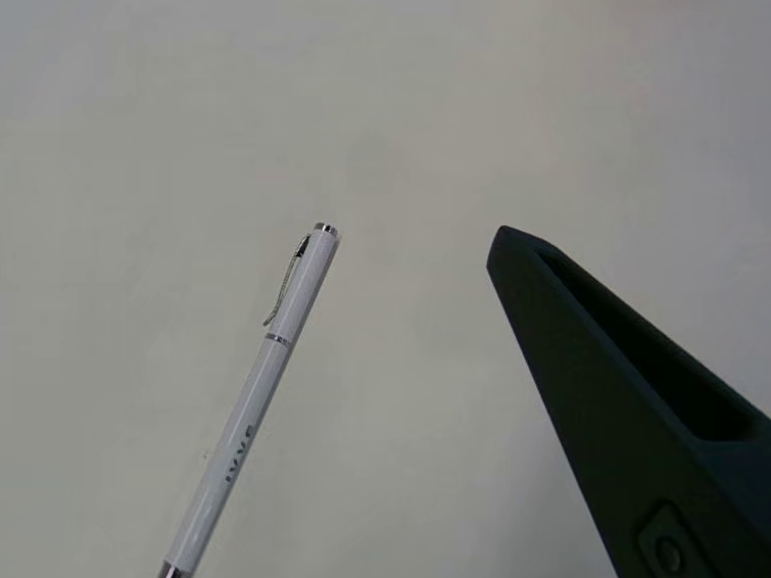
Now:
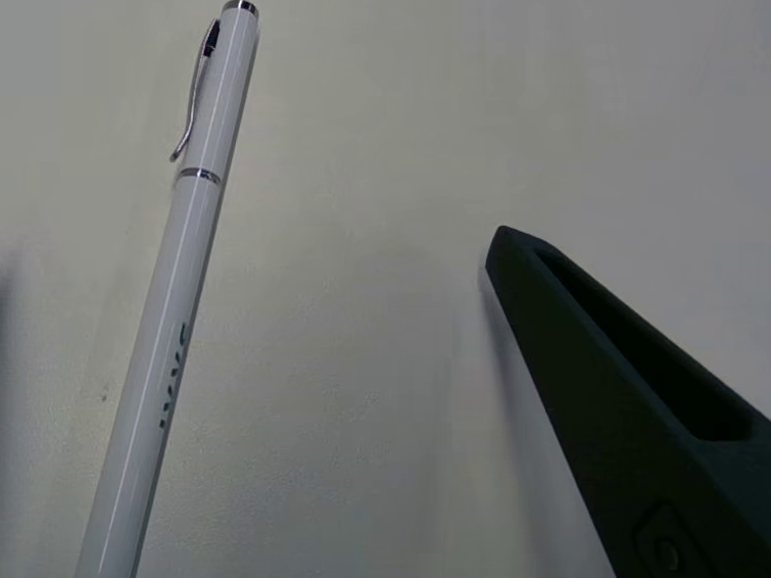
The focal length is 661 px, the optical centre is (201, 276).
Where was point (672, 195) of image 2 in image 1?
hidden
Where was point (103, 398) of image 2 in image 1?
[205, 457]
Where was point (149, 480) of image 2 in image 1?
[218, 507]
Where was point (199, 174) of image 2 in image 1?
[279, 335]
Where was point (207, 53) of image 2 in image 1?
[302, 255]
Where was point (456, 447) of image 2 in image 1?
[395, 531]
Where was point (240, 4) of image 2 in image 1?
[324, 227]
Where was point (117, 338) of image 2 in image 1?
[219, 424]
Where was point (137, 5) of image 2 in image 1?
[270, 212]
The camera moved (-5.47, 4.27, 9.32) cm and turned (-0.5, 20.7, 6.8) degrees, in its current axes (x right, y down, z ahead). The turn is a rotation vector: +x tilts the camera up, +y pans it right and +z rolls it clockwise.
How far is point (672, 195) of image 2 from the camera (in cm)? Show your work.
Match in image 1: hidden, so can't triangulate
Estimated depth ≈ 14.2 cm
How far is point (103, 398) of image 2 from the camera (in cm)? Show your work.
Match in image 1: (205, 457)
Lens distortion: small
Without the rotation = (205, 457) rotated by (0.5, -20.7, -6.8) degrees = (-20, 474)
Parallax in x = -20 - 103 = -123 px
Pixels from centre = -20 - 201 = -221 px
Depth = (focal length × move right - pixels from centre × move ahead) / parallax = (661 × (-5.47) - (-221) × 9.32) / (-123) = (-3615.67 - (-2059.72)) / (-123) = -1555.95 / (-123) = 12.7 cm
